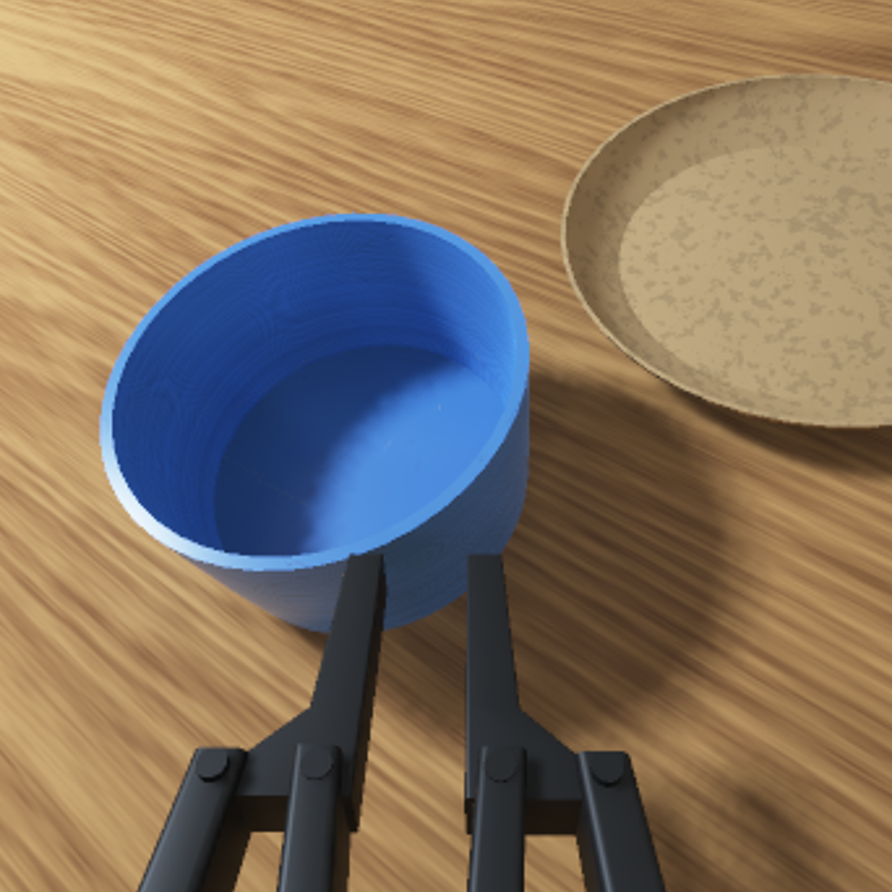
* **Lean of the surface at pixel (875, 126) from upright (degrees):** 53
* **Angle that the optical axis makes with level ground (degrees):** 57
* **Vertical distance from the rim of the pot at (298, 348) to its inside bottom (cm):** 5
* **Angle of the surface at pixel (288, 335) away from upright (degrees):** 5
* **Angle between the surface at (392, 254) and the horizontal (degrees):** 87
